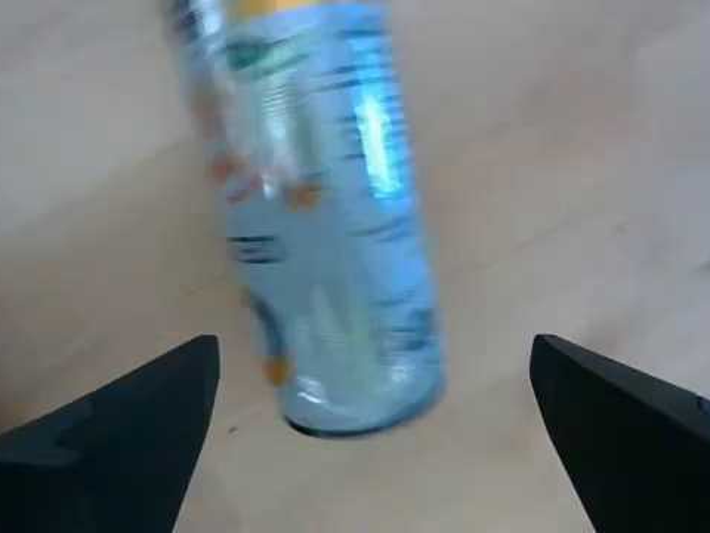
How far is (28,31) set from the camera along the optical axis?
0.462ft

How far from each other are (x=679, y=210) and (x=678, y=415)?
0.538 ft

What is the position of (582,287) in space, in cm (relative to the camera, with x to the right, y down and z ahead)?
(9.3, 0.9, 20.2)

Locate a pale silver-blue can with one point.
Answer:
(321, 208)

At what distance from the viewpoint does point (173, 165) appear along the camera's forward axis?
6.24 inches

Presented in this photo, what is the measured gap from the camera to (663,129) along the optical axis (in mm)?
192

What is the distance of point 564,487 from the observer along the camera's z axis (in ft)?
0.74

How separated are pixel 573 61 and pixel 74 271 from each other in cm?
19.3

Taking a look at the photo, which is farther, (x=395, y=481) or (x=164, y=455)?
(x=395, y=481)

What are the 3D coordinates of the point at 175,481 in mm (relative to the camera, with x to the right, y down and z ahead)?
(-32, 38, 83)

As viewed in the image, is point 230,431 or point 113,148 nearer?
point 113,148

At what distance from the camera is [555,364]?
0.10 metres

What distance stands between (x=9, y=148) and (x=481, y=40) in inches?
6.38

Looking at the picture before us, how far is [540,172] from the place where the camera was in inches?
7.31

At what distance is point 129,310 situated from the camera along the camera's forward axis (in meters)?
0.17

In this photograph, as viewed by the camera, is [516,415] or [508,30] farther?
[516,415]

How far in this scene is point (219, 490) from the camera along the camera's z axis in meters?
0.19

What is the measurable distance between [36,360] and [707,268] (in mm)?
271
